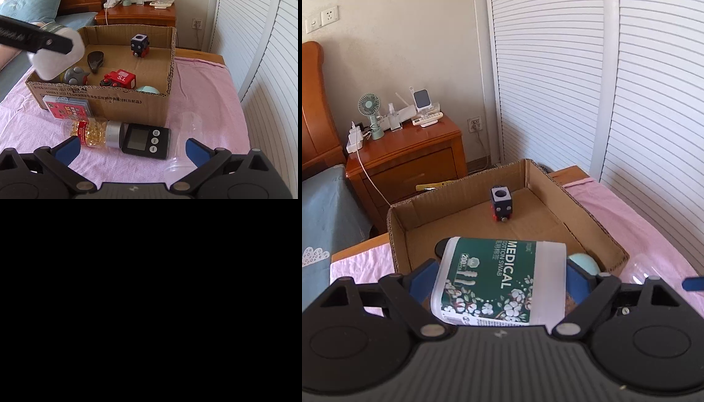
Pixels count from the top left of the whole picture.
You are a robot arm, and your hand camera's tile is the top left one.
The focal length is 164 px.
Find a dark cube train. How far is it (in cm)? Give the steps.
Pixel: (139, 44)
Endpoints: (139, 33), (139, 57)
Size in the image = 57 - 33 = 24 px
Actual size: about 5.6 cm
Distance from the camera = focal length * actual size / size in the image = 164 * 5.6 / 24 = 38.3 cm
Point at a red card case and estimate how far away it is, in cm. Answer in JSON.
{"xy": [67, 108], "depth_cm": 25.3}
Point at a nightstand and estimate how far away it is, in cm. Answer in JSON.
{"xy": [136, 14], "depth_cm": 83.5}
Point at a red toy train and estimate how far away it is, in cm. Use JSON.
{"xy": [120, 79], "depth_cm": 28.3}
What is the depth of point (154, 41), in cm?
40.6
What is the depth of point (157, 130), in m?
0.249
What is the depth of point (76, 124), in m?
0.226
